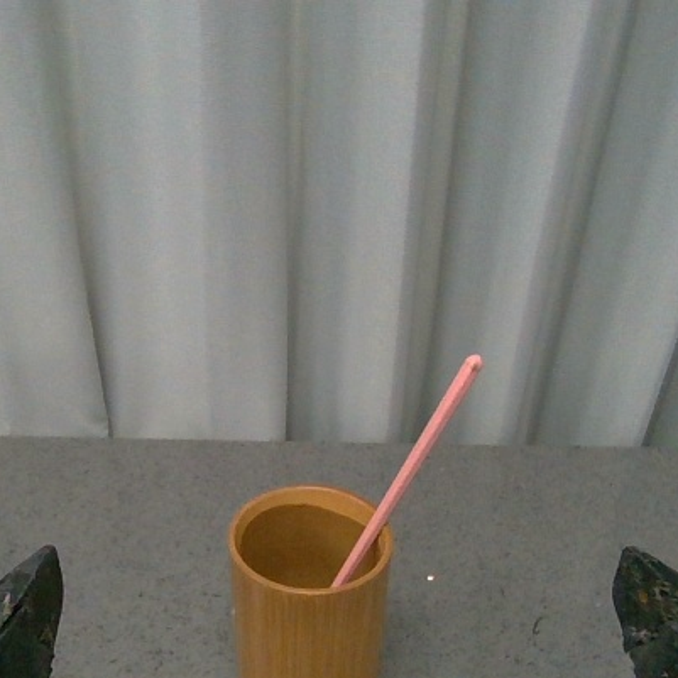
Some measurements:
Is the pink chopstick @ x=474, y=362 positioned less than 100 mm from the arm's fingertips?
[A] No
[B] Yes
A
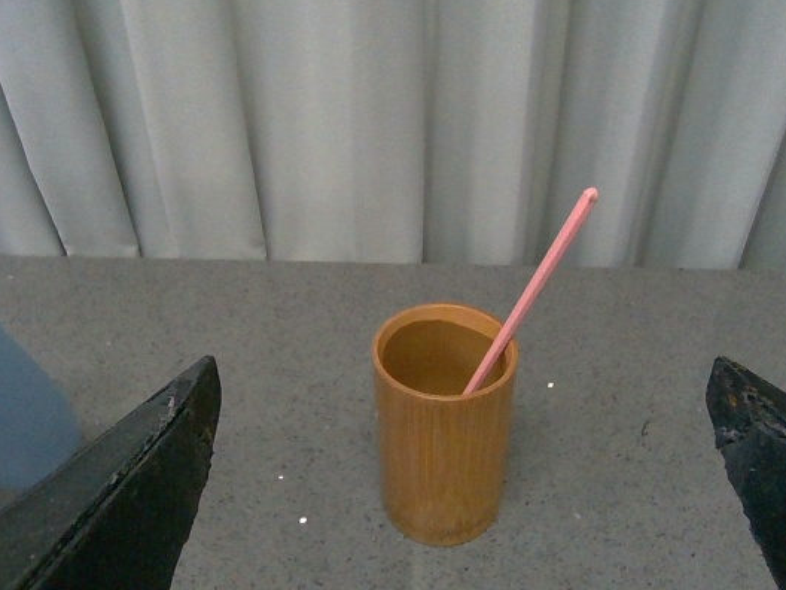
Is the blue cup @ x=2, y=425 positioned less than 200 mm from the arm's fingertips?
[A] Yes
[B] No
B
